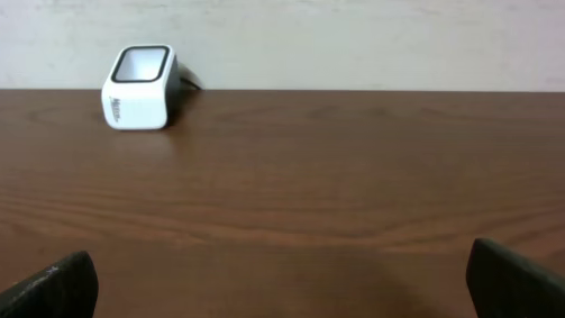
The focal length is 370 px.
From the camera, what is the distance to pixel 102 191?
389mm

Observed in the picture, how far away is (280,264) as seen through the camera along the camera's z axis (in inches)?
11.94

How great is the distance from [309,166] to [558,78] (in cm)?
44.7

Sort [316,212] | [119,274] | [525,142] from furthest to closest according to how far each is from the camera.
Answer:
[525,142], [316,212], [119,274]

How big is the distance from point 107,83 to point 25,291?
46.2 cm

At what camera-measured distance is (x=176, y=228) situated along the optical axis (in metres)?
0.341

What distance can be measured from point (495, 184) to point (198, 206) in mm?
309

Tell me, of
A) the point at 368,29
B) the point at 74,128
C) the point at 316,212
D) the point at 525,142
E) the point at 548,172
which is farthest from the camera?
the point at 368,29

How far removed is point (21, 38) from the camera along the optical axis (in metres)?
0.592

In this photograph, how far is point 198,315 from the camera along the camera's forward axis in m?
0.266

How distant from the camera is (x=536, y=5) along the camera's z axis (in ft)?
1.681

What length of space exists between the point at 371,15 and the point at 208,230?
0.395 meters

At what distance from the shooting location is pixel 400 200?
367mm

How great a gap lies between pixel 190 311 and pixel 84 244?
0.425 ft

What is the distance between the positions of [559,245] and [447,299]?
12.5 centimetres

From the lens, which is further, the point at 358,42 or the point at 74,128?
the point at 358,42

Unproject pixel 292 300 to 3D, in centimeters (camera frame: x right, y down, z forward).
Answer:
(0.7, 10.5, 27.5)

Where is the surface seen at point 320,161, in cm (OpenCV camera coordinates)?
(4.4, 0.2, 42.7)

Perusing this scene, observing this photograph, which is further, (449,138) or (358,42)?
(358,42)

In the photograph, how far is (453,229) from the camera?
33.3 cm

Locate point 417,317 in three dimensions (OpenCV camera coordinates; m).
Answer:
(0.095, 0.112, 0.262)

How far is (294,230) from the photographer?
335 millimetres

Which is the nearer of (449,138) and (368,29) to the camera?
(449,138)
